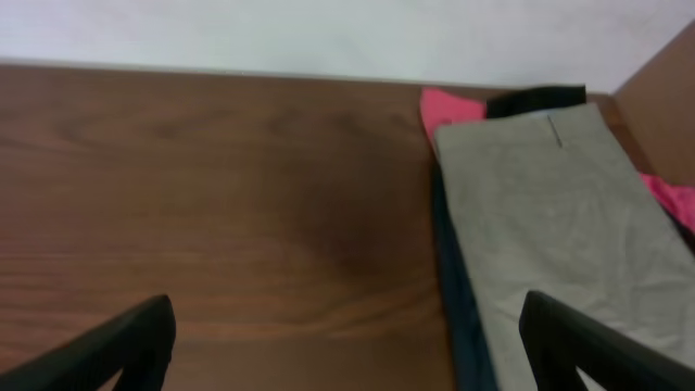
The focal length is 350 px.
Q1. Gripper-to-navy garment located at (x=474, y=369) alignment offset, please.
A: right 121 millimeters, up 217 millimeters
B: left 121 millimeters, up 217 millimeters
C: right 121 millimeters, down 217 millimeters
D: left 121 millimeters, down 217 millimeters
A1. C

Q2. The cloth located at (x=566, y=231) closer than 800 millimeters to the fingertips?
A: No
B: Yes
A2. B

